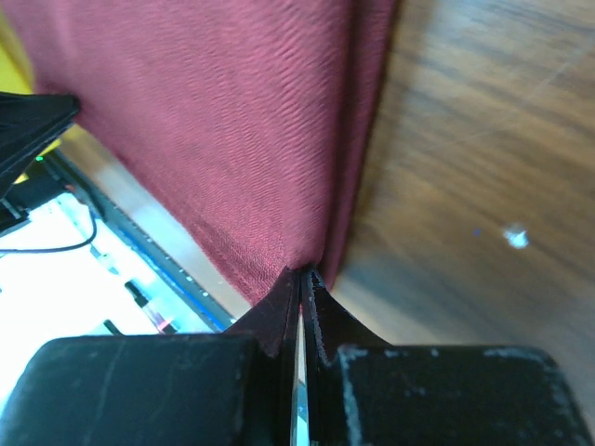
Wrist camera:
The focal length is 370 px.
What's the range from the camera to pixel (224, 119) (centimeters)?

14.2 centimeters

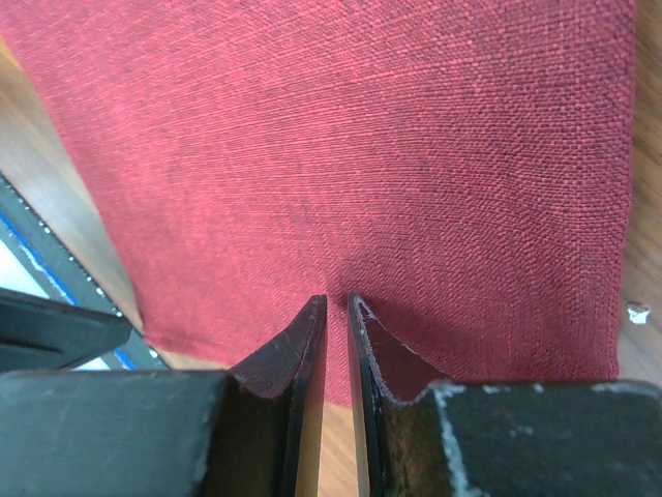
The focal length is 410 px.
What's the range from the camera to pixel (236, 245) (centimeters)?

18.1 centimeters

